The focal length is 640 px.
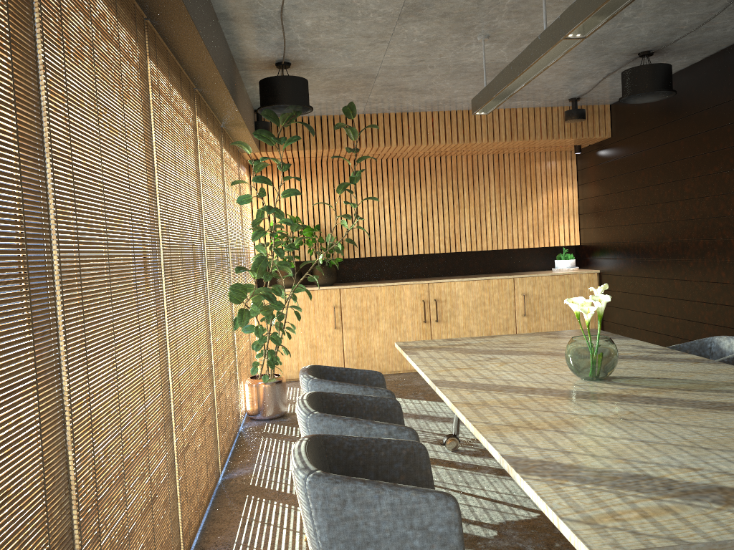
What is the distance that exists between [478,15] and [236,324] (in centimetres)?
363

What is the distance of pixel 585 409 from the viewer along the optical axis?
305 centimetres

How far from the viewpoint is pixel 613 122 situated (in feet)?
27.5

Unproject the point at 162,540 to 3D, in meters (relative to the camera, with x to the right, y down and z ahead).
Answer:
(-1.01, 1.31, 3.14)

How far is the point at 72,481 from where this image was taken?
6.83ft

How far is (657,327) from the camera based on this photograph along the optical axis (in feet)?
25.0

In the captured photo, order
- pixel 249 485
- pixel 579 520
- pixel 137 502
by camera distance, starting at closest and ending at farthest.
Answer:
1. pixel 579 520
2. pixel 137 502
3. pixel 249 485

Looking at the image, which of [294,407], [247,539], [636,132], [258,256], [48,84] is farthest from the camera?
[636,132]

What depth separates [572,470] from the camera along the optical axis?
2260 millimetres

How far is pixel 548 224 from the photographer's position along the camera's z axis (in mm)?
9617

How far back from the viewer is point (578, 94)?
7.73m

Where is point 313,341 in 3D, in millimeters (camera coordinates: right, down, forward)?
(-734, 922, 8741)

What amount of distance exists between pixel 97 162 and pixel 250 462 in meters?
3.56

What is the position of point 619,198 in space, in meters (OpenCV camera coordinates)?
(3.32, -1.00, 8.34)

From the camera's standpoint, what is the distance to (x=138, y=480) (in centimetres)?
281

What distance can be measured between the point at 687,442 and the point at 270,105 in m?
4.34

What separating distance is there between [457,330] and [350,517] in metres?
6.68

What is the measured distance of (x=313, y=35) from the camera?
5.11m

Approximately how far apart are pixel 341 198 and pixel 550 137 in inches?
119

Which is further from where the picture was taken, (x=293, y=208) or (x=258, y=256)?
(x=293, y=208)

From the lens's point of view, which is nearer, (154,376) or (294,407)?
(154,376)

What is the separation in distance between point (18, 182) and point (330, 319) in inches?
276

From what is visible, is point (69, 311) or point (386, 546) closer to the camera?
point (69, 311)
